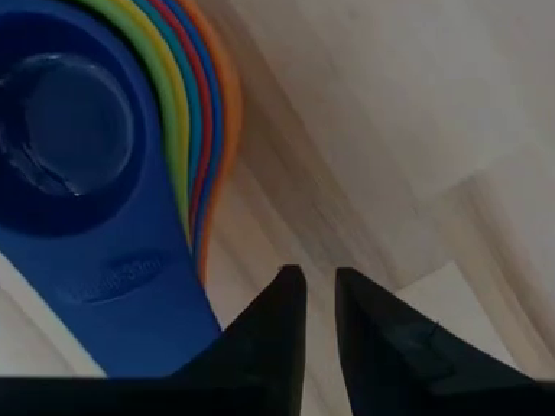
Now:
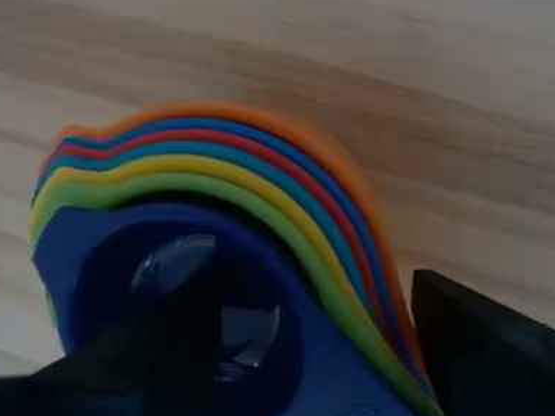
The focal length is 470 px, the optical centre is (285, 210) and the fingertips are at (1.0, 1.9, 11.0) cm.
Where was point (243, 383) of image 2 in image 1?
[57, 200]
